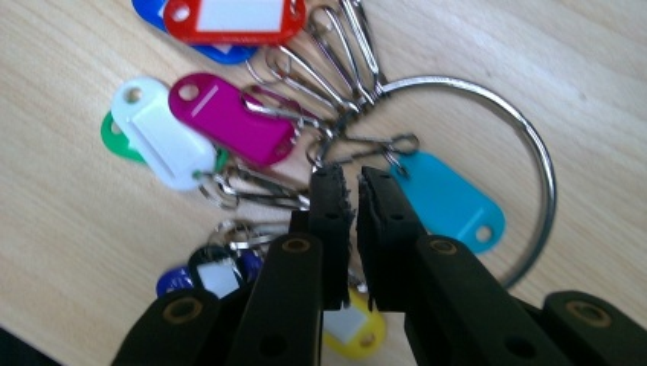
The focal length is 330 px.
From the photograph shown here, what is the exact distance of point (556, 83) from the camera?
0.11 meters

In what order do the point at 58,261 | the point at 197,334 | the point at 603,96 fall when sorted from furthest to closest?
1. the point at 58,261
2. the point at 603,96
3. the point at 197,334

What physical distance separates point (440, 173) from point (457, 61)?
39 millimetres

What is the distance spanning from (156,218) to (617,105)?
0.569 feet

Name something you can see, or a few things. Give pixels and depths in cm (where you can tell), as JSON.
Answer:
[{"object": "cyan tag", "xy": [449, 200], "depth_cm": 11.9}, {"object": "magenta tag", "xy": [231, 116], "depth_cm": 11.6}, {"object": "big metal ring", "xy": [536, 145]}]

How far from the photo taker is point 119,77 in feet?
0.41

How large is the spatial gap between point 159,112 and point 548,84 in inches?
5.40

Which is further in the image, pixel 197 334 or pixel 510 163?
pixel 510 163

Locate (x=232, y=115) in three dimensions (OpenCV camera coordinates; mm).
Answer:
(-32, -24, 116)

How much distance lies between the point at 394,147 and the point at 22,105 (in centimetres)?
14.6

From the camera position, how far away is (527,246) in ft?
0.40

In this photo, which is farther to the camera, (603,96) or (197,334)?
(603,96)

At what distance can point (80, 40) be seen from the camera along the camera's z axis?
124mm

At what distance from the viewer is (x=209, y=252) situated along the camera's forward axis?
5.07 inches

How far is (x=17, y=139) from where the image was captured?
5.22 inches

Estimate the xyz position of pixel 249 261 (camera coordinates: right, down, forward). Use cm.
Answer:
(-2.6, 2.8, 11.6)

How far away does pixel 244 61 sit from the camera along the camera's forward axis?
0.12 metres

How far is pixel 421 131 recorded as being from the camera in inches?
4.69
